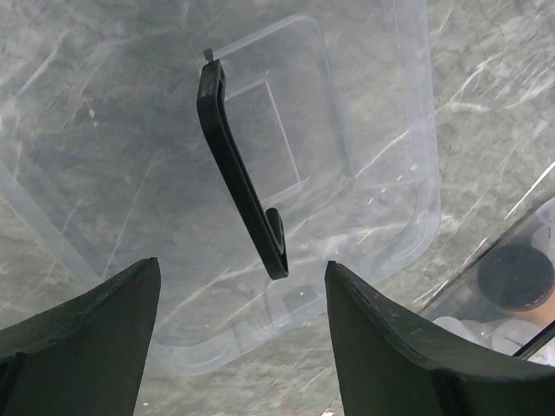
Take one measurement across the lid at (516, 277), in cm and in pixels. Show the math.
Physical size ≈ 4.3 cm
Opposite edges: (516, 245), (516, 310)
Size in the image = 310 - 245 = 65 px
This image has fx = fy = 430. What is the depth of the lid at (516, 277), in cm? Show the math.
Depth = focal length * physical size / size in the image = 430 * 4.3 / 65 = 28.4 cm
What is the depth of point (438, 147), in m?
0.232
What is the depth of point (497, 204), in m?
0.276
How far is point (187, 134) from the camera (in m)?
0.179
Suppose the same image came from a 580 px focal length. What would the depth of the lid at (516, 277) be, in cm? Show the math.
Depth = focal length * physical size / size in the image = 580 * 4.3 / 65 = 38.4 cm
